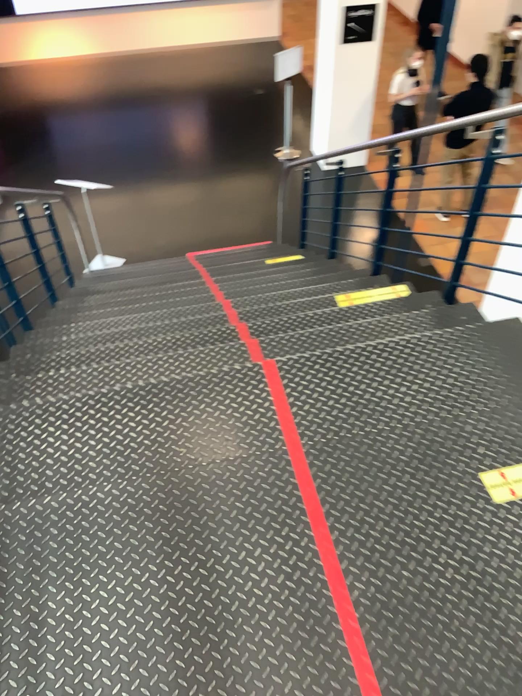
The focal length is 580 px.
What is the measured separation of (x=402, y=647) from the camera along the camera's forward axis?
1459 mm

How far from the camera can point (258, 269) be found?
4.55 meters

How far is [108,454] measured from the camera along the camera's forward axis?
73.5 inches

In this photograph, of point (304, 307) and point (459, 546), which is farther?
point (304, 307)

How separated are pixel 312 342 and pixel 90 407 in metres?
0.92

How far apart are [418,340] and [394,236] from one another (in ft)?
4.64

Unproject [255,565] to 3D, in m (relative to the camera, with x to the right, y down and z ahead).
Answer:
(-0.01, 0.62, 1.60)

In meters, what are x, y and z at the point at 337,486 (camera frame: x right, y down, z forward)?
(0.24, 0.45, 1.78)

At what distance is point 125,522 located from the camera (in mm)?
1699

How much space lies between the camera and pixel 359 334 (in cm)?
243

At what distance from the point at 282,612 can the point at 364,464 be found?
1.71 ft

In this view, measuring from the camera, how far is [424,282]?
128 inches

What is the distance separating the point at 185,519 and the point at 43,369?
1.17 meters

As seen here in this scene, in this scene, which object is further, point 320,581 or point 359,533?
point 359,533

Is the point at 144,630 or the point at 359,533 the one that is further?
the point at 359,533

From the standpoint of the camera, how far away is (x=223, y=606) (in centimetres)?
152

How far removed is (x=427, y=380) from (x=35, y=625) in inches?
56.5

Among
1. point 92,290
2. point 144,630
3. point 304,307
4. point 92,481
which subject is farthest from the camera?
point 92,290

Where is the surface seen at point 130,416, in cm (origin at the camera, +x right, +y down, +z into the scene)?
(-45, 26, 200)

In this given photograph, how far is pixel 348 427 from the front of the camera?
1926mm

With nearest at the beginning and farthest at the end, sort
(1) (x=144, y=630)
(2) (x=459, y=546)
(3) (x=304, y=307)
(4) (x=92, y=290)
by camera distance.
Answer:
(1) (x=144, y=630) → (2) (x=459, y=546) → (3) (x=304, y=307) → (4) (x=92, y=290)

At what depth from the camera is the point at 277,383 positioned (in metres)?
2.05

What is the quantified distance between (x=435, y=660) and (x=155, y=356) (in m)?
1.58
